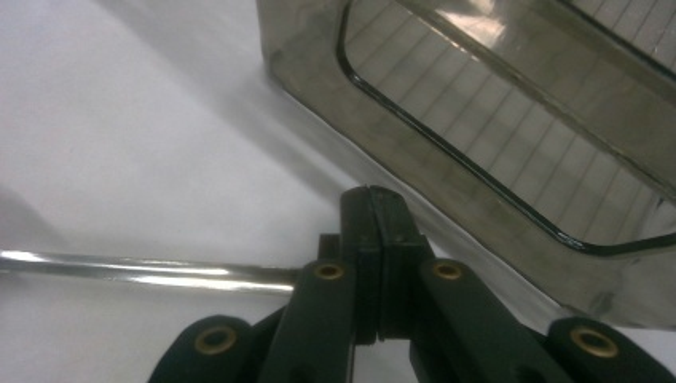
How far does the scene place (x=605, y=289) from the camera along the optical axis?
0.093 meters

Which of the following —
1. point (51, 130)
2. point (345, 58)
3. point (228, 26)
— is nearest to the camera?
point (345, 58)

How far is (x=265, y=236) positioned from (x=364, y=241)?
0.047 m

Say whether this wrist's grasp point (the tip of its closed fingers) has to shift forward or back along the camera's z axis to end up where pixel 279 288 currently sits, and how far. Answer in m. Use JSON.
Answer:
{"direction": "back", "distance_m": 0.022}

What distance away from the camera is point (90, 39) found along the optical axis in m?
0.125

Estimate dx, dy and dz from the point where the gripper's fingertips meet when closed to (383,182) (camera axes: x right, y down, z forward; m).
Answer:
(0.007, -0.010, 0.010)

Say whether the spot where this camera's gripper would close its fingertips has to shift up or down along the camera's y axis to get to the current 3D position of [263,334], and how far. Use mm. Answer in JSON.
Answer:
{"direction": "down", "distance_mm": 17}

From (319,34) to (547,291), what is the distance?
0.106 m

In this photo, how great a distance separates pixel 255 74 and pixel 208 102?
0.068ft

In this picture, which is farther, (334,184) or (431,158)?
(334,184)

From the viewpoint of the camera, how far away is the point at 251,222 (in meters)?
0.112

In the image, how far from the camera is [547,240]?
93 mm

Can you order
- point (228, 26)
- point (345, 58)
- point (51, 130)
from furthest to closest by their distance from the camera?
point (228, 26) → point (51, 130) → point (345, 58)

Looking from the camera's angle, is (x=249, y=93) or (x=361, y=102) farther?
(x=249, y=93)

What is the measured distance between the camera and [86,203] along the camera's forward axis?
0.107m

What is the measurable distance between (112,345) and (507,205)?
0.379ft

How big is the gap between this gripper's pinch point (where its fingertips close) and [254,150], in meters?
0.044

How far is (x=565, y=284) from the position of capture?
0.103m

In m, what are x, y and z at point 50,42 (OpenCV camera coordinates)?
(-0.102, -0.053, 0.122)

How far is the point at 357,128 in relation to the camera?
4.46 inches

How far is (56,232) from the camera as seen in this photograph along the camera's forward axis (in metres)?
0.103

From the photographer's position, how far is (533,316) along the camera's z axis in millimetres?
114

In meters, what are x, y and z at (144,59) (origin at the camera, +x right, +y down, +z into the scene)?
(-0.070, -0.048, 0.125)

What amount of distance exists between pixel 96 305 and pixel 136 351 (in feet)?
0.058

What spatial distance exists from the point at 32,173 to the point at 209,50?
71mm

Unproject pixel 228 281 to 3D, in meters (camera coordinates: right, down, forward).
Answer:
(-0.033, 0.027, 0.105)
